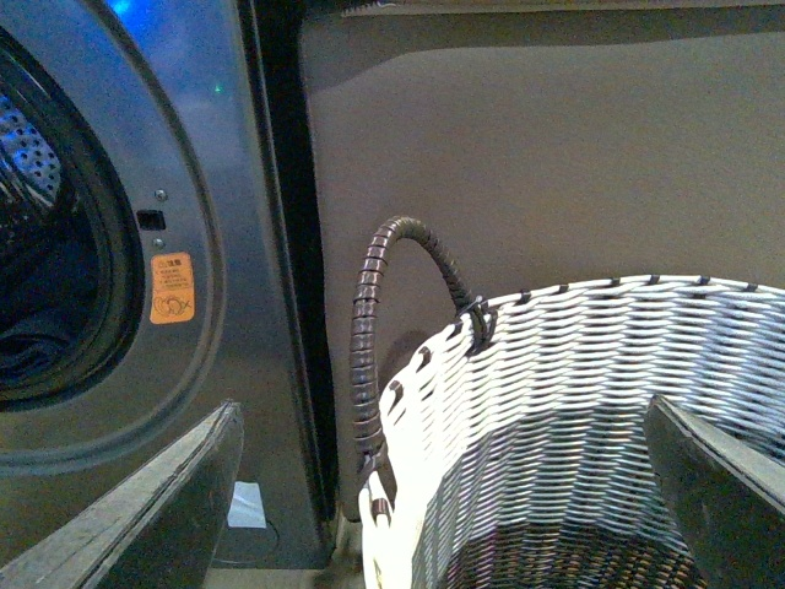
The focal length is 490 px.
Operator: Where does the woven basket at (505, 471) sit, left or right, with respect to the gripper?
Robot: right
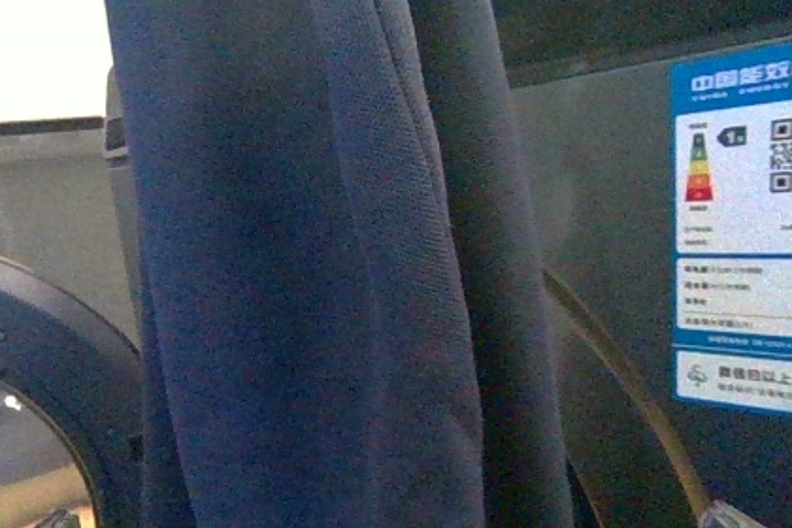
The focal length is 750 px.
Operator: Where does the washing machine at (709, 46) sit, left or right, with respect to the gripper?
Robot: right
